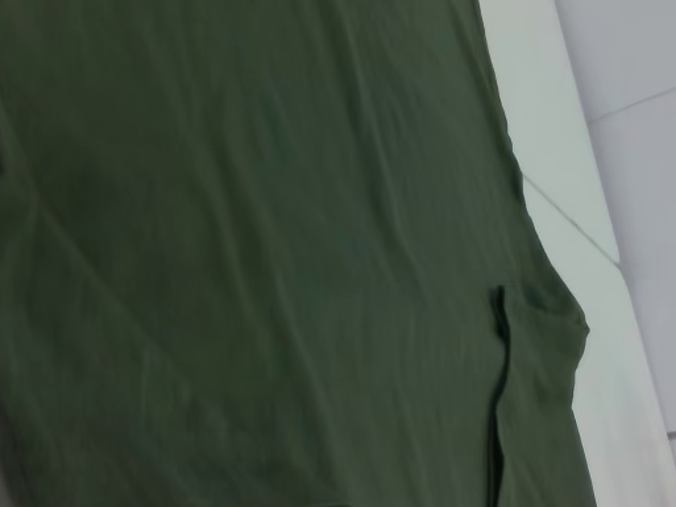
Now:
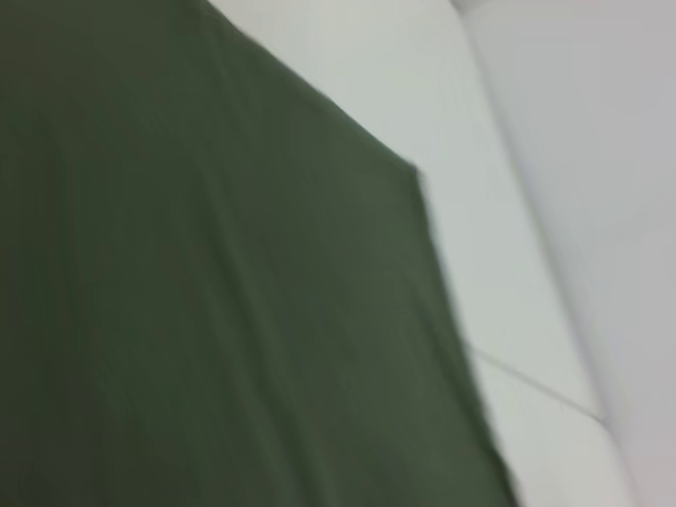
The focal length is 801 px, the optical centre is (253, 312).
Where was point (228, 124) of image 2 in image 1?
out of view
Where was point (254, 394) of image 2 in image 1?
[338, 129]
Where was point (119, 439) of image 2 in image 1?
[228, 120]
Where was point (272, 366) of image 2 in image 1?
[352, 112]
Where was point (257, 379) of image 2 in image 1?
[340, 118]
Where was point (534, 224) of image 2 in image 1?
[574, 83]
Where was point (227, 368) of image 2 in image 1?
[315, 97]
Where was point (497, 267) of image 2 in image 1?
[541, 108]
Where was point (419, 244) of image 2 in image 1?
[477, 57]
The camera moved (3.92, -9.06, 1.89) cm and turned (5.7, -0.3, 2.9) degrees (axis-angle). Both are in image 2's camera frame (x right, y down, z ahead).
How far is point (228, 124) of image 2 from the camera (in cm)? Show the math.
Match in image 1: out of view, so can't triangulate
Depth by eye ≈ 46.6 cm
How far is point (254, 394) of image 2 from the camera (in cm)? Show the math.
Match in image 1: (338, 129)
Lens distortion: small
With the camera's turn undone = (338, 129) rotated by (-5.7, 0.3, -2.9) degrees = (333, 207)
Disparity in y = 207 − 394 = -187 px
Pixels from centre = 207 − 312 = -105 px
Depth = (focal length × move down − pixels from centre × move ahead) ÷ disparity = (801 × (-9.06) − (-105) × 1.89) ÷ (-187) = (-7257.06 − (-198.45)) ÷ (-187) = -7058.61 ÷ (-187) = 37.7 cm
